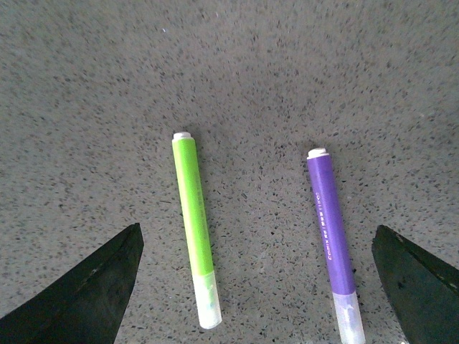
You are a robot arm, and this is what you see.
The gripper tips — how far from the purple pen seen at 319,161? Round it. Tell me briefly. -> About 10 cm.
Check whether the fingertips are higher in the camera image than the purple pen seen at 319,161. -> No.
